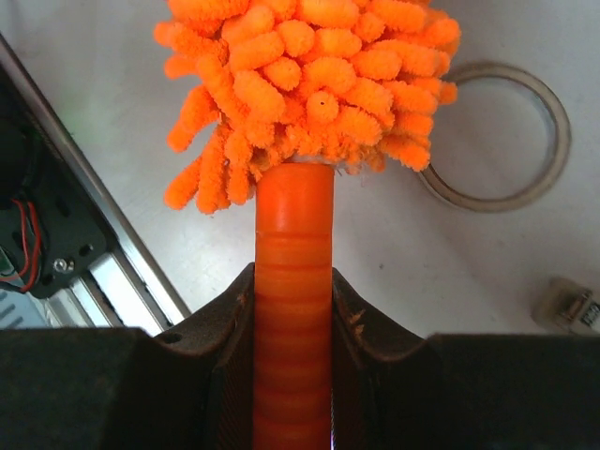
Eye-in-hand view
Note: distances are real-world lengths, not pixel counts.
<question>Measure how far the spot at (301, 53) and the spot at (99, 244) are from each other. Reply in plain English.</question>
<answer>Close to 21.6 centimetres.</answer>
<question>Measure how far the spot at (205, 436) and the spot at (49, 147) are from each other. Reply in plain English.</question>
<answer>Close to 27.5 centimetres.</answer>
<question>Measure how far the spot at (296, 432) and the spot at (85, 21) are from each other. Reply in plain English.</question>
<answer>Close to 30.9 centimetres.</answer>
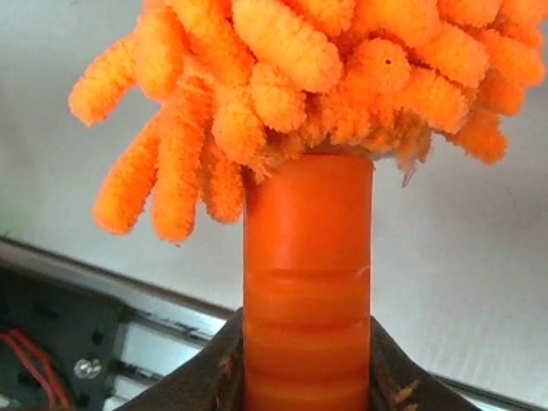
<question>Measure how far the spot at (386, 401) and the spot at (131, 248) are from each other. Reply in plain English.</question>
<answer>Close to 24.5 centimetres.</answer>
<question>Measure how far the spot at (494, 264) and the spot at (319, 309) are from each other. Reply in plain English.</question>
<answer>Close to 17.6 centimetres.</answer>
<question>Measure how far the spot at (229, 124) and the spot at (481, 404) are from each other. Reply in plain English.</question>
<answer>Close to 21.4 centimetres.</answer>
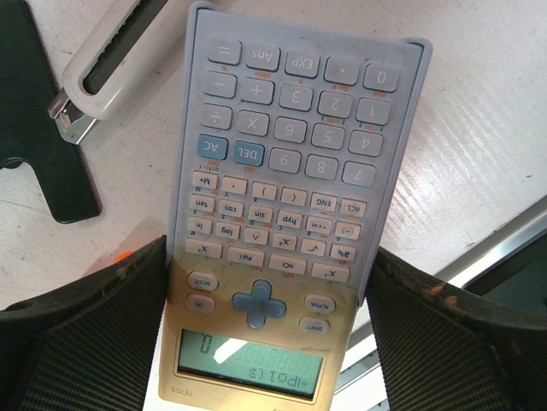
<question>Measure how far the spot at (271, 262) and the spot at (537, 299) are from each other. Reply in plain English.</question>
<answer>Close to 13.0 centimetres.</answer>
<question>Measure how far the spot at (274, 288) and the spot at (294, 342) are from each other. Reply in plain English.</question>
<answer>Close to 2.5 centimetres.</answer>
<question>Measure how far the spot at (543, 212) and the spot at (171, 25) are from each other. Reply in plain English.</question>
<answer>Close to 18.7 centimetres.</answer>
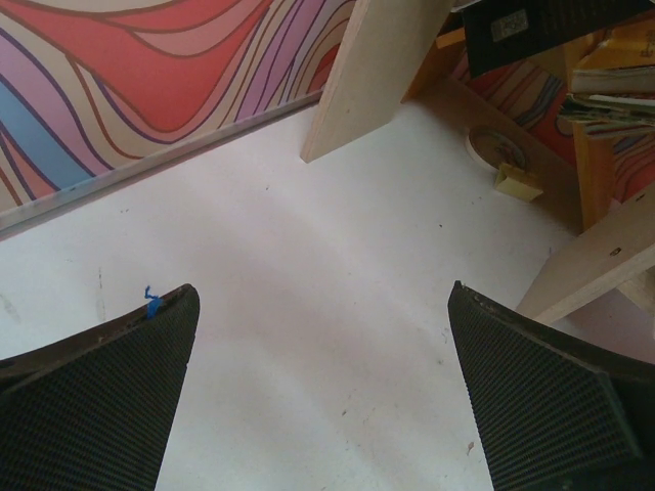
<question>Measure how far the spot at (351, 118) and the spot at (163, 279) are from each other. Reply in plain English.</question>
<answer>Close to 23.7 centimetres.</answer>
<question>Measure how far the spot at (292, 50) and the spot at (169, 465) are from each other. Reply in plain English.</question>
<answer>Close to 42.5 centimetres.</answer>
<question>Measure how far the spot at (4, 157) and the spot at (472, 385) are from each other. Reply in plain English.</question>
<answer>Close to 35.2 centimetres.</answer>
